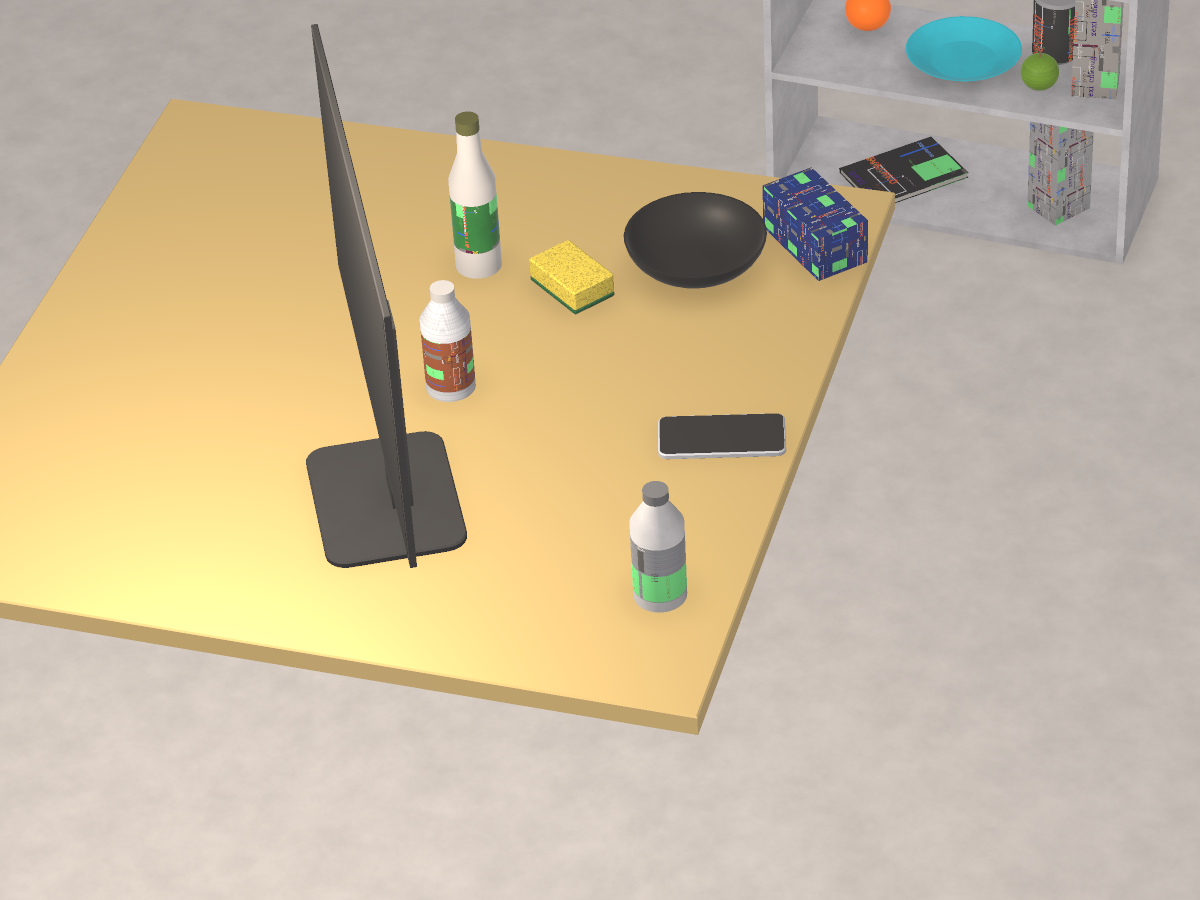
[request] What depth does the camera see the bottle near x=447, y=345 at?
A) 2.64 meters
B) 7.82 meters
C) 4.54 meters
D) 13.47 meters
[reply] C) 4.54 meters
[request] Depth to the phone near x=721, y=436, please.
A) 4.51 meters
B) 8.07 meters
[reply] A) 4.51 meters
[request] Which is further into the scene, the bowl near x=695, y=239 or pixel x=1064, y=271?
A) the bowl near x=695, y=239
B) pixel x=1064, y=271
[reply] B) pixel x=1064, y=271
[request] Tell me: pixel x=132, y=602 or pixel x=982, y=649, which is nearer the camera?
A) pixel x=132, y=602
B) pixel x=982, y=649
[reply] A) pixel x=132, y=602
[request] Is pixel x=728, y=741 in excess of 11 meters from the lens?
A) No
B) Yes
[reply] A) No
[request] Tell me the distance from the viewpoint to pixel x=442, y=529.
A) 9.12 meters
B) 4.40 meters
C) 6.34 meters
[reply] B) 4.40 meters
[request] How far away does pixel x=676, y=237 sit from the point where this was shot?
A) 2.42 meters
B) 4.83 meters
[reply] B) 4.83 meters
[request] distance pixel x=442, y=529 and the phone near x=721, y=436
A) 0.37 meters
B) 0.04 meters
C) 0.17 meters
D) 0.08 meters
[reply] A) 0.37 meters
